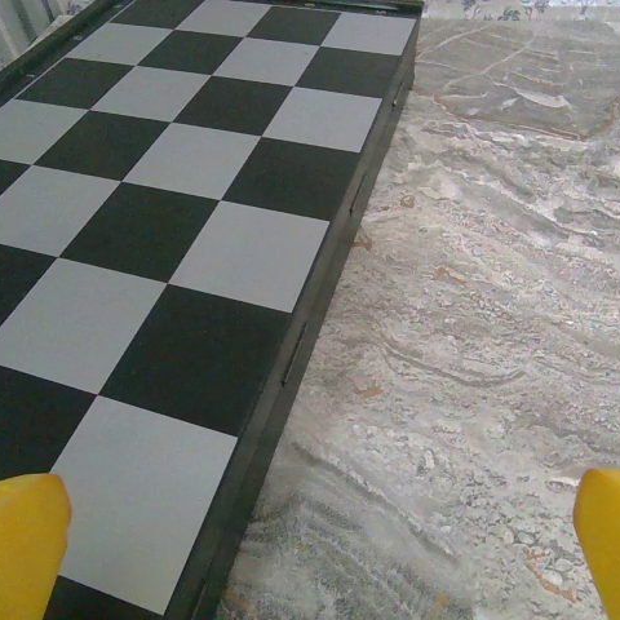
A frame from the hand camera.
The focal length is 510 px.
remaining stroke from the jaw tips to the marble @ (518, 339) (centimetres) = 9.7
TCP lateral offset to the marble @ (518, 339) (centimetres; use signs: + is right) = +7.4
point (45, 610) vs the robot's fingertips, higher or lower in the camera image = lower
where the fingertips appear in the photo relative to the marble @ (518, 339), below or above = below
